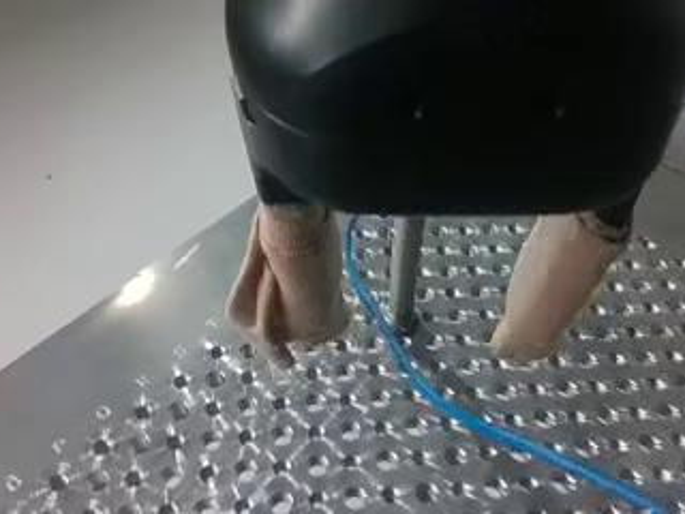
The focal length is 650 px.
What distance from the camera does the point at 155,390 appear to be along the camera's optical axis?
0.287m

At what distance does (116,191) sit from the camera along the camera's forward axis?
0.369 metres

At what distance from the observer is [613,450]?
26.7 cm

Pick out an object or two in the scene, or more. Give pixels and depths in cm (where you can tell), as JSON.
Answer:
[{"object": "thin post", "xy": [407, 266], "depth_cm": 27.7}, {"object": "blue cable", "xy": [403, 358]}]

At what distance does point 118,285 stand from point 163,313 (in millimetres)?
29

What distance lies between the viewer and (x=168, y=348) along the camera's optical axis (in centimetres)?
30.1

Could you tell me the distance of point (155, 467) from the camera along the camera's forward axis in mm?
264

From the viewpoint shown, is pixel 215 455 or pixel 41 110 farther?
pixel 41 110

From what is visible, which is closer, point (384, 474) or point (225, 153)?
point (384, 474)

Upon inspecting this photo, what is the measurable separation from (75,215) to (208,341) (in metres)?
0.113

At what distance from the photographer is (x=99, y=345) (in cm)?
30.2

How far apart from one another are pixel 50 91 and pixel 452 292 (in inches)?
11.27

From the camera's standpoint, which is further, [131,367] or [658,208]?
[658,208]

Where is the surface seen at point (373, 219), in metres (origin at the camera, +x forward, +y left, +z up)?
(0.357, -0.017, 0.021)

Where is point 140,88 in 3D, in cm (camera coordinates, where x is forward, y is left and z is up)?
(43.3, 12.9, 10.7)

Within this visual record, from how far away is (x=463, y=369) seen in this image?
297mm

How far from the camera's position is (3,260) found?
336 millimetres

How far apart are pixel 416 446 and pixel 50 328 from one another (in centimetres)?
17.5
